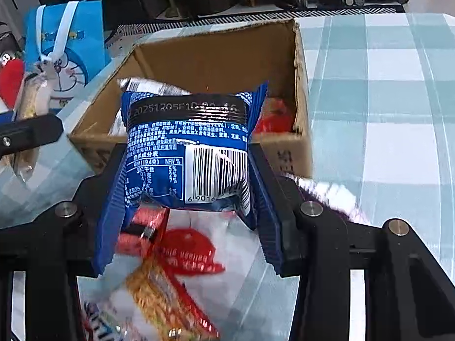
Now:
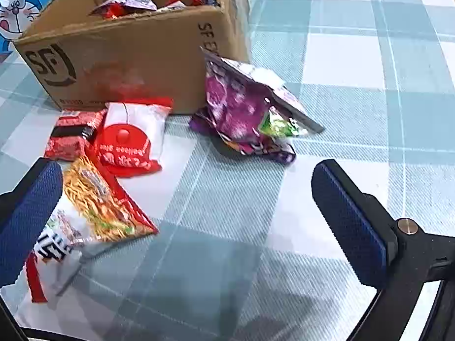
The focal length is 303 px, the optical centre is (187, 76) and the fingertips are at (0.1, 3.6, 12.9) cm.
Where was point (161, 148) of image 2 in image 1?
[224, 250]
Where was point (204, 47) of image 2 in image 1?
[281, 169]
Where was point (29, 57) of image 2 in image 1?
[85, 153]
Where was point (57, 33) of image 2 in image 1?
[117, 138]
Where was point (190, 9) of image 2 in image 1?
[270, 136]
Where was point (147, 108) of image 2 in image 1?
[210, 214]
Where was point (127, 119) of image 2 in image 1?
[191, 223]
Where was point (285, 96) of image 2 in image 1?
[357, 217]
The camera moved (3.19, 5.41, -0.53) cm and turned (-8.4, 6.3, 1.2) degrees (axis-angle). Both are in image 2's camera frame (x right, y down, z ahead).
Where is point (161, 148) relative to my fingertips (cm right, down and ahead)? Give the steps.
Match in image 1: (224, 250)
Lens distortion: too large to triangulate
Depth by eye ≈ 26.3 cm
Right of the camera = (x − centre x) × depth ÷ focal length = (161 − 187) × 26.3 ÷ 303 = -2.3 cm
Down from the camera = (y − centre y) × depth ÷ focal length = (148 − 76) × 26.3 ÷ 303 = 6.2 cm
From the fingertips = (right, down, depth) − fingertips = (-2.3, 6.2, 26.3) − (0.1, 3.6, 12.9) = (-2.4, 2.6, 13.4) cm
Is that point where the fingertips would close? no
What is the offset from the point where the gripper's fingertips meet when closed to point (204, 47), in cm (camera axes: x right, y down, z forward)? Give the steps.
Match in image 1: (281, 169)
Lens distortion: too large to triangulate
Depth by eye ≈ 22.7 cm
Right of the camera = (x − centre x) × depth ÷ focal length = (204 − 187) × 22.7 ÷ 303 = 1.3 cm
Down from the camera = (y − centre y) × depth ÷ focal length = (47 − 76) × 22.7 ÷ 303 = -2.2 cm
From the fingertips = (right, down, depth) − fingertips = (1.3, -2.2, 22.7) − (0.1, 3.6, 12.9) = (1.2, -5.8, 9.8) cm
Is that point where the fingertips would close? no
